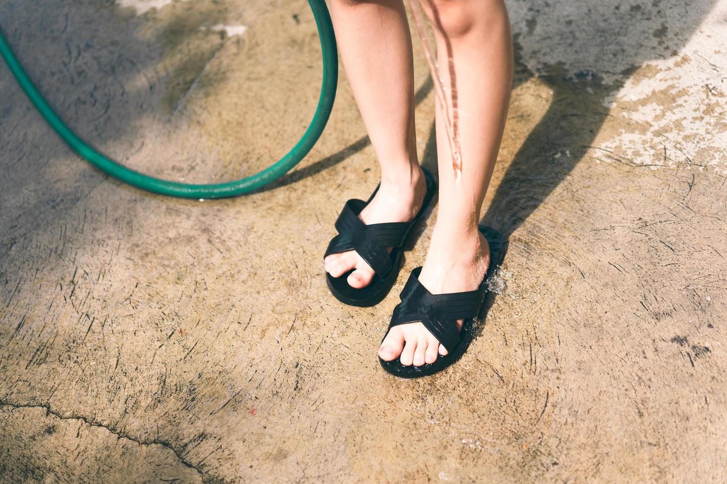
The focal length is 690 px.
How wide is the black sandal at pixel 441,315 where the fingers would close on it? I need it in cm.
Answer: 10.3 centimeters
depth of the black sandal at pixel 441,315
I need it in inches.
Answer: 32.9 inches
